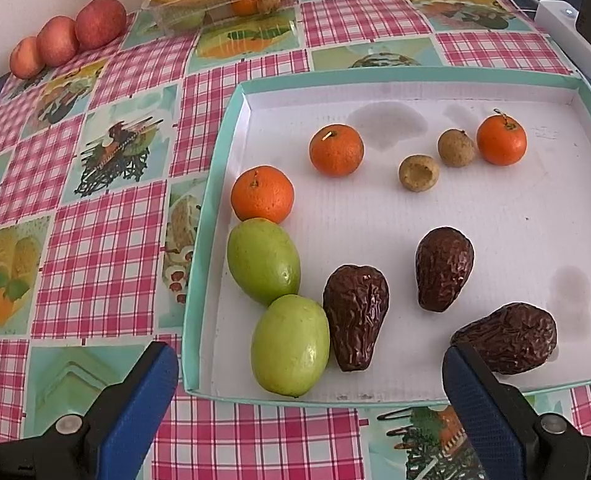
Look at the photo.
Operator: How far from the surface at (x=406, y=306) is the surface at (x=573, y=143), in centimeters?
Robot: 19.7 cm
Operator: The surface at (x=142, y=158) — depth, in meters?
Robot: 0.312 m
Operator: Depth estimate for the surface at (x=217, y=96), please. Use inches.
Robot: 12.9 in
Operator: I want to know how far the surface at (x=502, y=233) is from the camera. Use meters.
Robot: 0.216 m
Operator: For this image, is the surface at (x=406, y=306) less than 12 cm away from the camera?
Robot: No
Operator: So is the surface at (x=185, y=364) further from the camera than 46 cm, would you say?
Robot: No
